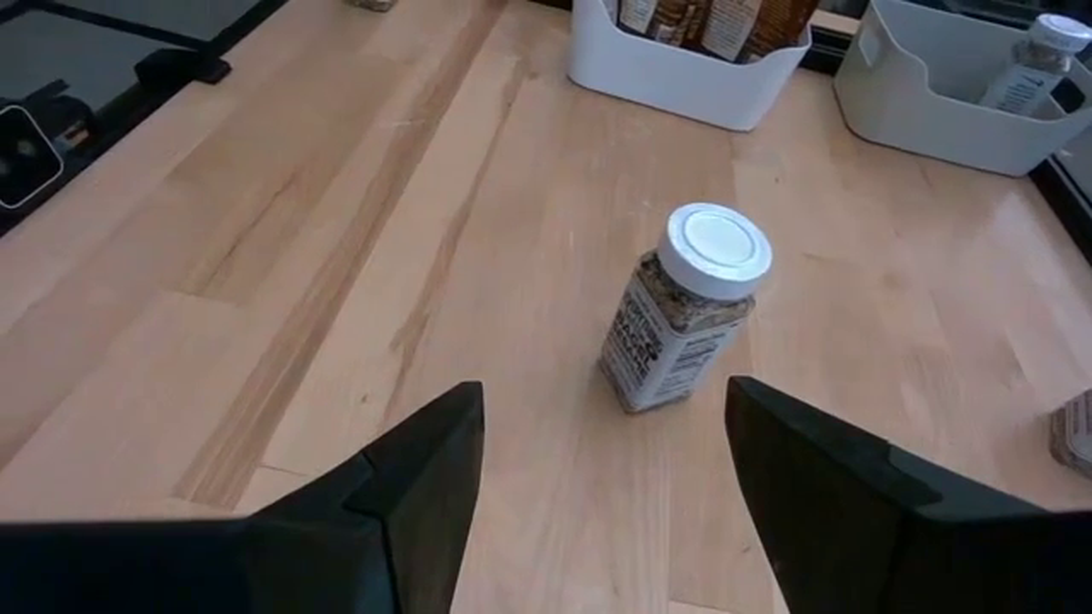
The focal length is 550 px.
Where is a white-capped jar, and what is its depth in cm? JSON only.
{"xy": [688, 299], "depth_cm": 22.7}
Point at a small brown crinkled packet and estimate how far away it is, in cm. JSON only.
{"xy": [1070, 420], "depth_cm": 31.3}
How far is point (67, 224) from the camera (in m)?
0.30
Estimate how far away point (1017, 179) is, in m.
0.52
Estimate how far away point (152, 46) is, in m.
0.42
